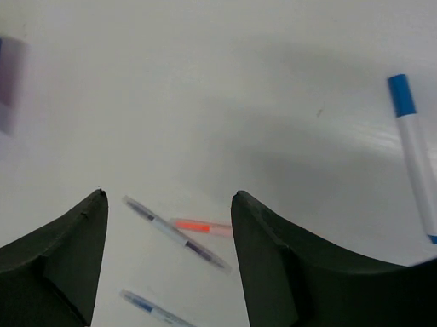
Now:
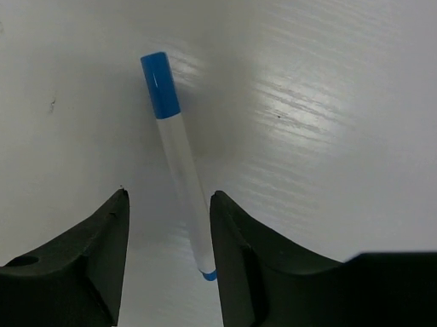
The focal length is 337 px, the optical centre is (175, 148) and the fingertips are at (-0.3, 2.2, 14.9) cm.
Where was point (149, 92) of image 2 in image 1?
[390, 99]
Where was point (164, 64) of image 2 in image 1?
[404, 81]
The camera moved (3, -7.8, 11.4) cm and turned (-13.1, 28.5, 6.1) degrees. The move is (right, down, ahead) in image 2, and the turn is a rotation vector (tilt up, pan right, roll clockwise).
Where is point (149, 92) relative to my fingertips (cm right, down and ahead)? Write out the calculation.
Match in image 1: (390, 99)
Lens distortion: small
Corrected for the turn = (390, 99) rotated by (13.1, -28.5, -6.1) degrees = (195, 17)
Parallax in y = 17 − 92 = -75 px
Pixels from centre = 17 − 148 = -131 px
Depth = (focal length × move down − pixels from centre × move ahead) / parallax = (337 × (-7.8) − (-131) × 11.4) / (-75) = (-2628.6 − (-1493.4)) / (-75) = -1135.2 / (-75) = 15.1 cm
Right of the camera = (x − centre x) × depth / focal length = (149 − 175) × 15.1 / 337 = -1.2 cm
Down from the camera = (y − centre y) × depth / focal length = (92 − 148) × 15.1 / 337 = -2.5 cm
Offset = (right, down, depth) − fingertips = (-1.2, -2.5, 15.1) − (-0.3, 2.2, 14.9) = (-0.9, -4.7, 0.2) cm
Would the fingertips close on that exact spot? no
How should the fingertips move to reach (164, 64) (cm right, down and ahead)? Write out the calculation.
Match in image 1: (404, 81)
Lens distortion: small
Corrected for the turn = (404, 81) rotated by (13.1, -28.5, -6.1) degrees = (205, 0)
Parallax in y = 0 − 64 = -64 px
Pixels from centre = 0 − 148 = -148 px
Depth = (focal length × move down − pixels from centre × move ahead) / parallax = (337 × (-7.8) − (-148) × 11.4) / (-64) = (-2628.6 − (-1687.2)) / (-64) = -941.4 / (-64) = 14.7 cm
Right of the camera = (x − centre x) × depth / focal length = (164 − 175) × 14.7 / 337 = -0.5 cm
Down from the camera = (y − centre y) × depth / focal length = (64 − 148) × 14.7 / 337 = -3.7 cm
Offset = (right, down, depth) − fingertips = (-0.5, -3.7, 14.7) − (-0.3, 2.2, 14.9) = (-0.2, -5.9, -0.2) cm
Would the fingertips close on that exact spot? no
